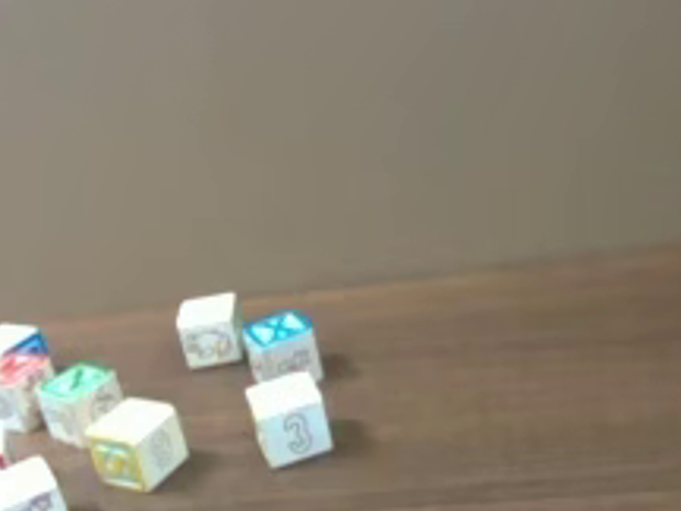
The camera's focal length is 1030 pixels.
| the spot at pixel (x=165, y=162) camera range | 638 millimeters |
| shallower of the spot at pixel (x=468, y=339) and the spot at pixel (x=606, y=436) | The spot at pixel (x=606, y=436) |
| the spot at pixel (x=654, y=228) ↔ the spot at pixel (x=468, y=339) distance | 152 millimeters |
